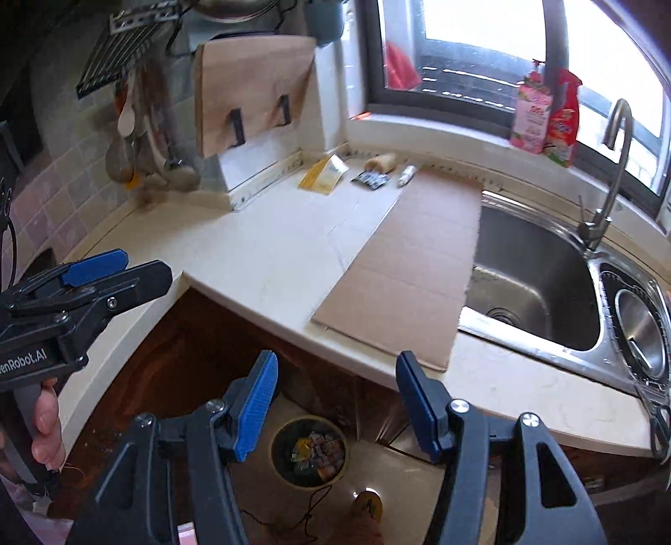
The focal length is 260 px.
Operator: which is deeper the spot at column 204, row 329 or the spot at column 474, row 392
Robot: the spot at column 204, row 329
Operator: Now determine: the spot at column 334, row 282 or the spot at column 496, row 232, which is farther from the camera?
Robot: the spot at column 496, row 232
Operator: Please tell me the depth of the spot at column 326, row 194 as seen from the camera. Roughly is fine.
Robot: approx. 501 millimetres
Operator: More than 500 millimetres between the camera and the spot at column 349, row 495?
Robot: yep
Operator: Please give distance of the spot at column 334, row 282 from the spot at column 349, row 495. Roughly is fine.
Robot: approx. 791 millimetres
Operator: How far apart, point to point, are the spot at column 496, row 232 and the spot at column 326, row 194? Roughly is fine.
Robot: approx. 402 millimetres
